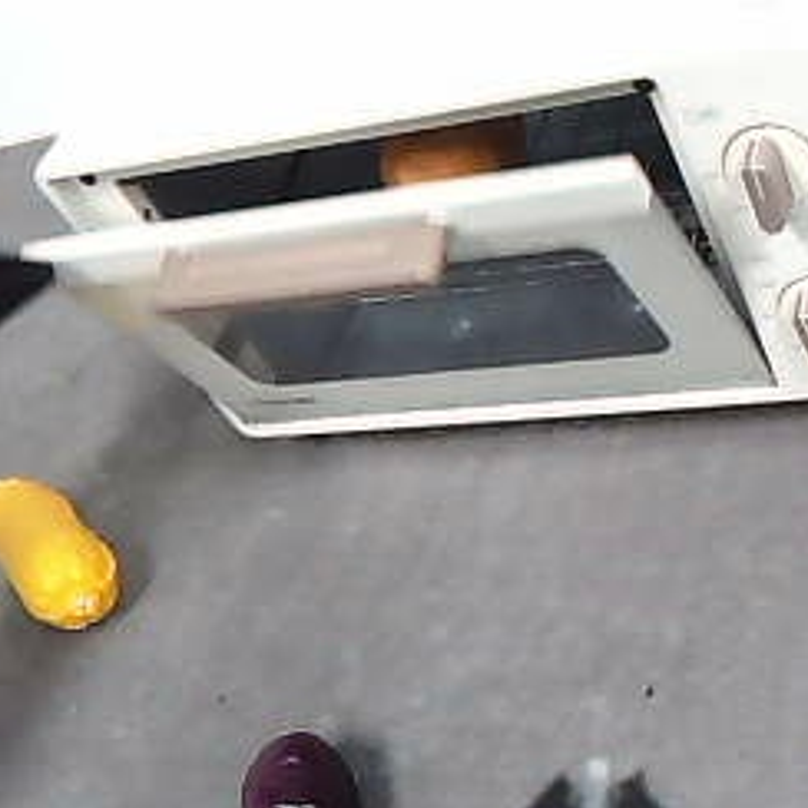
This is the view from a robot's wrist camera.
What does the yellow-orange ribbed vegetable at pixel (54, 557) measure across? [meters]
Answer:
0.045 meters
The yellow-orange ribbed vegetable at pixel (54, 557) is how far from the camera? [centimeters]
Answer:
74.4 centimeters
